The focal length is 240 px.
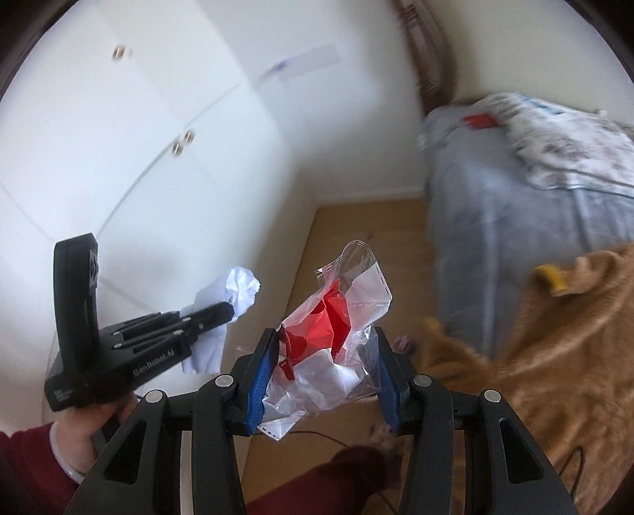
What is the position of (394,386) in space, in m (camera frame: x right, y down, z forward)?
(0.025, 0.040, 0.073)

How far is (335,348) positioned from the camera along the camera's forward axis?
102 mm

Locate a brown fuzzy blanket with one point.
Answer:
(563, 341)

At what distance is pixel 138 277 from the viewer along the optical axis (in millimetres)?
463

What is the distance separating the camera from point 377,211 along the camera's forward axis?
118.0cm

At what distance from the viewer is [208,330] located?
0.184m

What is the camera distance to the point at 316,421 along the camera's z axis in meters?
0.746

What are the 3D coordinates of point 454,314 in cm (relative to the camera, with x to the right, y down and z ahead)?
(19.6, 6.6, 31.7)

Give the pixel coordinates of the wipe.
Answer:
(238,289)

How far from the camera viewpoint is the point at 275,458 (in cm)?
69.7

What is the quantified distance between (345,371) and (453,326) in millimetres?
280

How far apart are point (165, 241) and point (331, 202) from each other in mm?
959

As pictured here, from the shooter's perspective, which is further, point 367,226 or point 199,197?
point 367,226

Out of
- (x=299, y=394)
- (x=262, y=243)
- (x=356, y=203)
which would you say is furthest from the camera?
(x=356, y=203)

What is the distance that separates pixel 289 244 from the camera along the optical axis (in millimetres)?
1094

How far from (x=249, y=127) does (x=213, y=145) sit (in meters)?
0.219

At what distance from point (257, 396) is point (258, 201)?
0.891 metres

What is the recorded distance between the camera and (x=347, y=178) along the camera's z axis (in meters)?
1.150

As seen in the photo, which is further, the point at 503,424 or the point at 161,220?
the point at 161,220
